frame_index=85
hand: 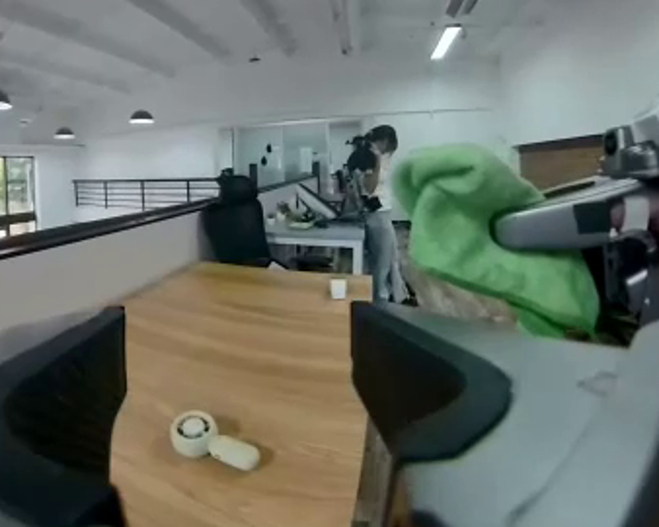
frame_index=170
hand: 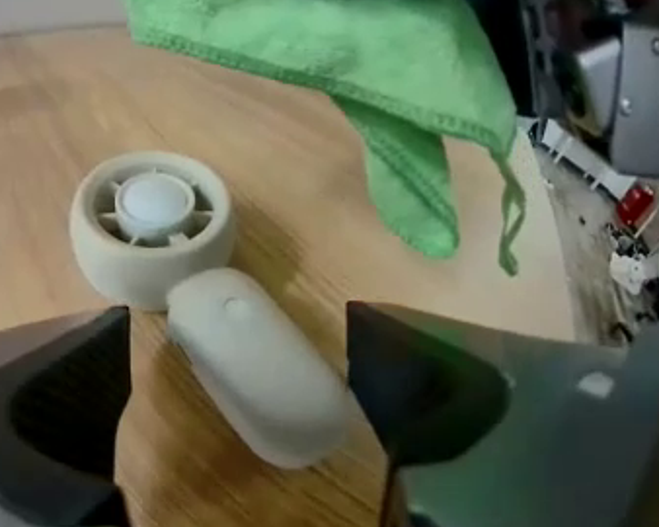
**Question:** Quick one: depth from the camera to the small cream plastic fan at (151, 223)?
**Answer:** 10.1 cm.

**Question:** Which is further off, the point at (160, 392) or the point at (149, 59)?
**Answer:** The point at (149, 59).

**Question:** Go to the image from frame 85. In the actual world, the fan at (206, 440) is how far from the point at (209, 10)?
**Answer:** 507.1 cm.

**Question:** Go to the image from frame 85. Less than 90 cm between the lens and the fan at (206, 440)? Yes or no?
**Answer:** Yes.

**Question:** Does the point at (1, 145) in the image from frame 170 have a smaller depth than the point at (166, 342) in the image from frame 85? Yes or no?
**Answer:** Yes.

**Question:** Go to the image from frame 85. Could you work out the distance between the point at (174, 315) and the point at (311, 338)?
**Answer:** 41.3 cm.

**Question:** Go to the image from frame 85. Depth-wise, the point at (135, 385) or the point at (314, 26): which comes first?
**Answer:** The point at (135, 385).

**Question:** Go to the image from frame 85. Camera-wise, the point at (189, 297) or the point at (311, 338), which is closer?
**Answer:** The point at (311, 338).

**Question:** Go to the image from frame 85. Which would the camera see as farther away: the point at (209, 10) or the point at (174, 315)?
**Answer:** The point at (209, 10).

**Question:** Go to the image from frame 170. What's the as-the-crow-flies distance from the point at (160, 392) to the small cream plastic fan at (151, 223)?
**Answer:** 7.0 cm.

